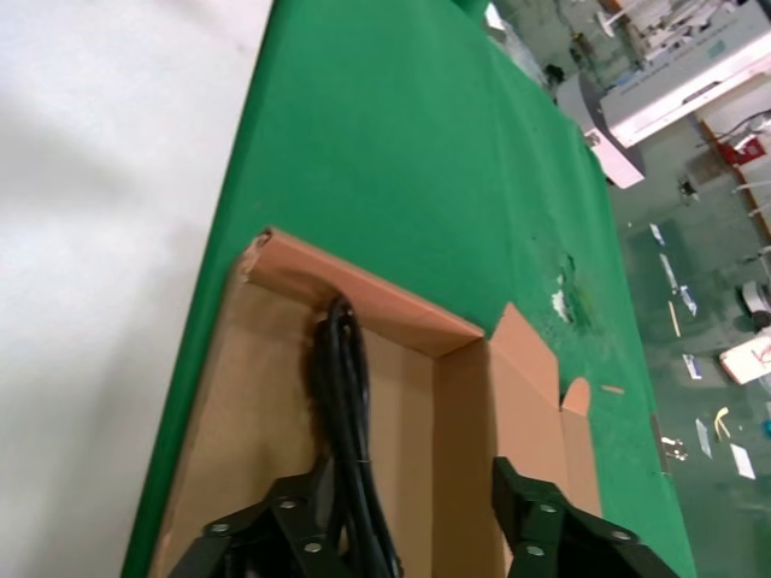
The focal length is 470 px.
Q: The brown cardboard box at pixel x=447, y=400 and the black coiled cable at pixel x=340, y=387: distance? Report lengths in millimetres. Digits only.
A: 104
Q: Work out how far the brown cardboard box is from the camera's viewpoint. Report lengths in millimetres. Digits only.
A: 349
